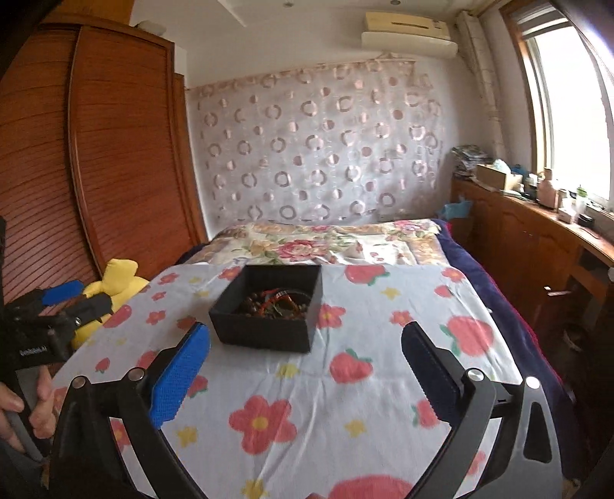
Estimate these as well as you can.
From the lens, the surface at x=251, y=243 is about 50.6 inches away.
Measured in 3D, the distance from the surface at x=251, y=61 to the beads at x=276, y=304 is 91.5 inches.
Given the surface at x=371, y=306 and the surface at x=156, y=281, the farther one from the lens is the surface at x=156, y=281.
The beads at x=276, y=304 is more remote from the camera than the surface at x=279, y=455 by 6.6 inches.
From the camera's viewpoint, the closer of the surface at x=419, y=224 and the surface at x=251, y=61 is the surface at x=419, y=224.
